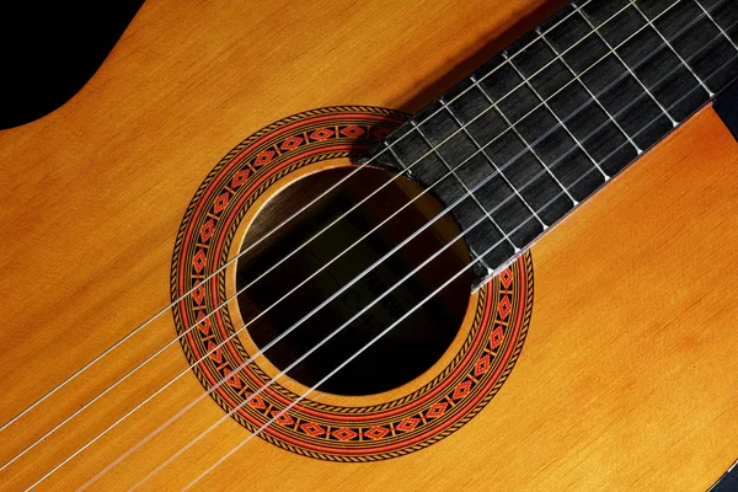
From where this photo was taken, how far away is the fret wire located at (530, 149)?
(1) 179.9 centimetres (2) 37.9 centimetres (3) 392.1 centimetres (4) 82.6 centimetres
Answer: (2) 37.9 centimetres
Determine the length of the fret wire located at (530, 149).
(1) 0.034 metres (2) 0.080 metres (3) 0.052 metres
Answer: (3) 0.052 metres
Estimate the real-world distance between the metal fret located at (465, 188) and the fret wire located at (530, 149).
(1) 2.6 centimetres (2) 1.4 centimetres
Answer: (1) 2.6 centimetres
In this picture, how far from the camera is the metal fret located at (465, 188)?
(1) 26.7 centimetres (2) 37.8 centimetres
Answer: (2) 37.8 centimetres
